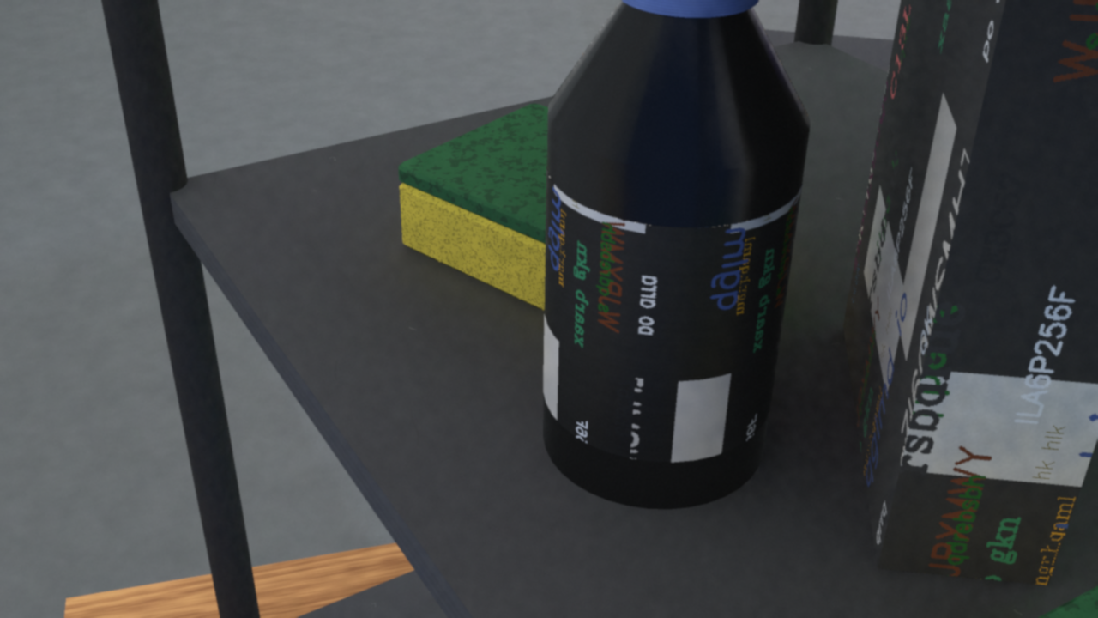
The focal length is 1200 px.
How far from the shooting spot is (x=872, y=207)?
321 mm

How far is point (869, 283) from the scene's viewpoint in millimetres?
317

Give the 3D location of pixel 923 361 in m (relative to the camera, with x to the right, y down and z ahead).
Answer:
(0.076, 0.011, 0.243)

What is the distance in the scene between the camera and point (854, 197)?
1.410 ft

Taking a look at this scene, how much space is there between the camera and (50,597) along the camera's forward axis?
5.028 feet

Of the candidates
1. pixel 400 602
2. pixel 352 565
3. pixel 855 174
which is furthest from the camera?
pixel 352 565

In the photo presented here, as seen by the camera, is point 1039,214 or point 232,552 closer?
point 1039,214

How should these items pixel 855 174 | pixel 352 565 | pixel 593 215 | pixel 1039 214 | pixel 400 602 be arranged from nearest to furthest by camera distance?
pixel 1039 214
pixel 593 215
pixel 855 174
pixel 400 602
pixel 352 565

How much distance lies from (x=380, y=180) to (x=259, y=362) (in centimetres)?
159.7

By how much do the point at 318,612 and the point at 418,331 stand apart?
0.270 m

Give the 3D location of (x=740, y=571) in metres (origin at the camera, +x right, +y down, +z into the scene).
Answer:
(0.044, 0.060, 0.274)

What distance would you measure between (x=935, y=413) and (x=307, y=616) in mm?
398

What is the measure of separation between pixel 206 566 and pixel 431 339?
134.2cm

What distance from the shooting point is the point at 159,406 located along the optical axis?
1870 mm

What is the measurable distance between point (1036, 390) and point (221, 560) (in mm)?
380

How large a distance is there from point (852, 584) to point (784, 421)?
6.0 cm

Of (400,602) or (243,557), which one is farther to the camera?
(400,602)

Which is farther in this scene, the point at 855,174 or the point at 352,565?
the point at 352,565

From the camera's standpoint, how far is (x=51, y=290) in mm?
2149

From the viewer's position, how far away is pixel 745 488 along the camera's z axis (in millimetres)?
297

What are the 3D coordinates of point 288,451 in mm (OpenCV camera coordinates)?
(-388, 211, 1784)

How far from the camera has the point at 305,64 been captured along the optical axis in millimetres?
3076

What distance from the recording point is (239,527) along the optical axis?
51.7cm
